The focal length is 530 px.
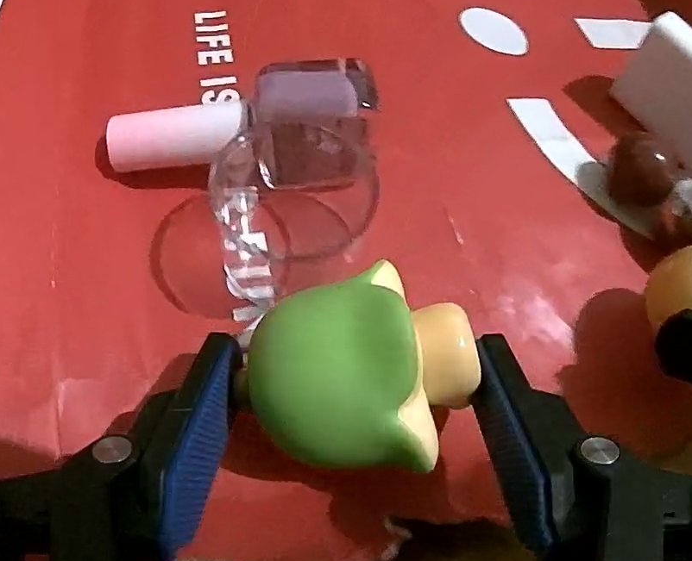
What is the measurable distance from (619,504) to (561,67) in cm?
19.2

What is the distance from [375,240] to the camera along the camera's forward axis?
154 millimetres

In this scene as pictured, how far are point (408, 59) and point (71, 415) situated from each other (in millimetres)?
166

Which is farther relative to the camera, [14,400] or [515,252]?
[515,252]

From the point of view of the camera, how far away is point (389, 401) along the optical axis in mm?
95

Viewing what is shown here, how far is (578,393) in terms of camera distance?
0.462ft

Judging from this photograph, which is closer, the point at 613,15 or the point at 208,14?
the point at 208,14

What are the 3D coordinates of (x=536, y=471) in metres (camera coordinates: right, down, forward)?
(0.030, 0.031, 0.077)

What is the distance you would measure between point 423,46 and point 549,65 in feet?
0.189

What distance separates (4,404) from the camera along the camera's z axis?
102mm

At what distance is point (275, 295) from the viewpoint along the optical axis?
0.143 meters

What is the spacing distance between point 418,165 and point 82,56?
121 mm

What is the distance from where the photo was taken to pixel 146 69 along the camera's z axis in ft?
0.554

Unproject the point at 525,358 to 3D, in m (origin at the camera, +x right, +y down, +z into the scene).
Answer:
(0.050, 0.023, 0.144)

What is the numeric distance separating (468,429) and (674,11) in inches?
10.65

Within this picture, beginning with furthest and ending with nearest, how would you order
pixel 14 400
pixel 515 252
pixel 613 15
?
1. pixel 613 15
2. pixel 515 252
3. pixel 14 400

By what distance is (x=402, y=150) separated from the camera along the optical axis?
0.169 m

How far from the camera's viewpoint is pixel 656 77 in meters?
0.173

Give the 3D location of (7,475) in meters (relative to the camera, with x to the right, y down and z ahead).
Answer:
(-0.074, 0.046, 0.096)

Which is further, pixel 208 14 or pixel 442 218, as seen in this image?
pixel 208 14

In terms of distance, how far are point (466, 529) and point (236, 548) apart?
0.050 m

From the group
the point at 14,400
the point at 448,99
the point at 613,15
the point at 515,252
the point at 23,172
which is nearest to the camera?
the point at 14,400

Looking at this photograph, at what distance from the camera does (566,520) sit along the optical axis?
71mm
